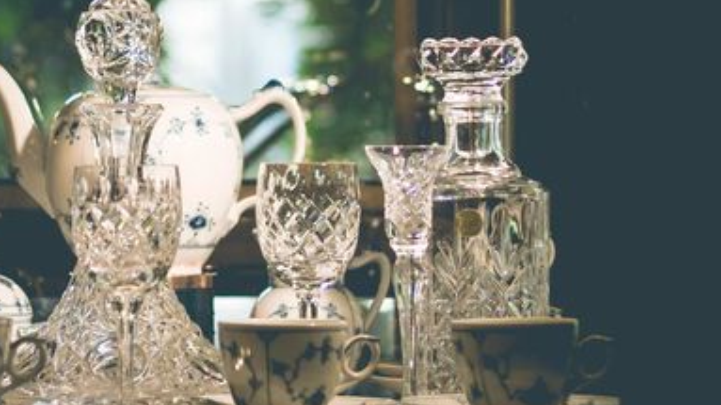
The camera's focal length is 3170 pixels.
**What's the camera depth reading for the porcelain teacup at x=292, y=360?**
approximately 6.3 ft

**Which of the white porcelain teapot at x=170, y=142 and the stemmed crystal glass at x=127, y=245 is at the front, depth-wise?**
the stemmed crystal glass

**quick check: the spot at x=125, y=283 or the spot at x=334, y=130 closer to cam?**
the spot at x=125, y=283

**quick q: the tall crystal decanter at x=85, y=296 farther from cam than the spot at x=315, y=36? (Y/N)**
N

